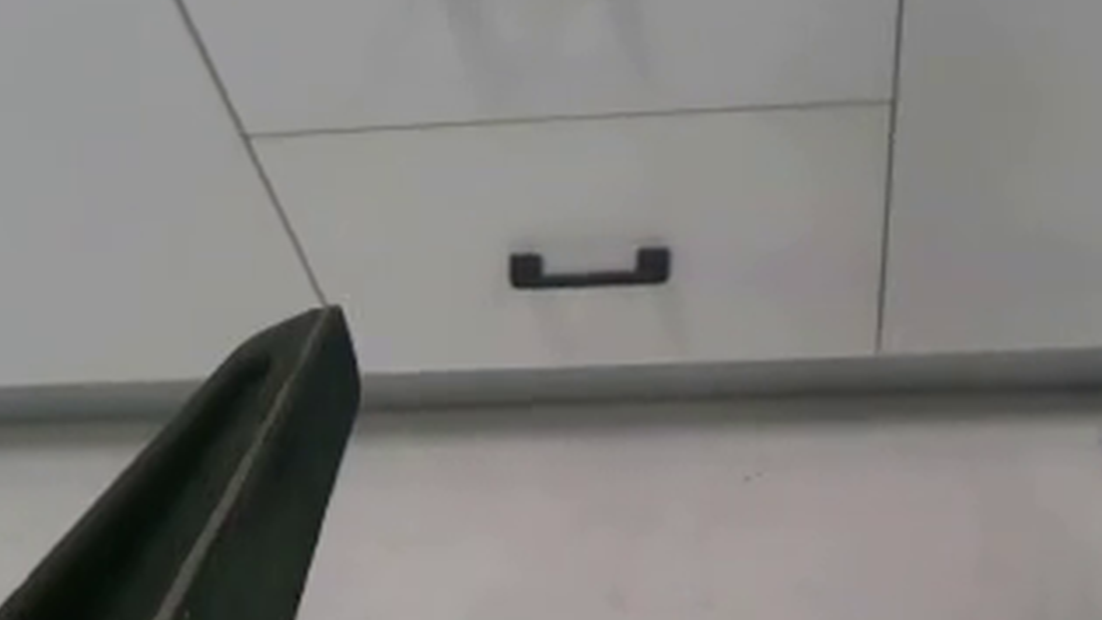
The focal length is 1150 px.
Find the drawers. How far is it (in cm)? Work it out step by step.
Location: (596, 187)
Opposite edges: (314, 257), (880, 229)
Span in the image = sqrt((880 - 314)**2 + (257 - 229)**2) = 567 px
Physical span ~ 37.0 cm
Distance from the camera = focal length * physical span / span in the image = 1150 * 37.0 / 567 = 75.0 cm
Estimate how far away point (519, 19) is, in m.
0.615
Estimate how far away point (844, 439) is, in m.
0.908
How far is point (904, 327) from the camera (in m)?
0.807
